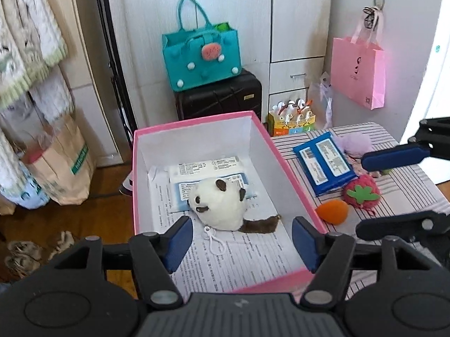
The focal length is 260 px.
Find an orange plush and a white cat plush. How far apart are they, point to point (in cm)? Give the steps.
Orange plush: pixel (333, 211), depth ≈ 38.7 cm
White cat plush: pixel (217, 201), depth ≈ 34.9 cm
Gap across the image ≈ 17.6 cm
Depth gap = 38.7 - 34.9 = 3.8 cm
Straight-line distance = √(gap across the image² + depth gap²) = √(17.6² + 3.8²) = 18.0 cm
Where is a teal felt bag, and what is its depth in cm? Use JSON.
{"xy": [204, 55], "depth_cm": 90.8}
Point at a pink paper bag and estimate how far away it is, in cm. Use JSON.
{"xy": [358, 60], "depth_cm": 99.2}
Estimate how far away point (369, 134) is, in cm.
58.6
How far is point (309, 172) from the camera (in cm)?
47.5
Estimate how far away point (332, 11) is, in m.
1.16
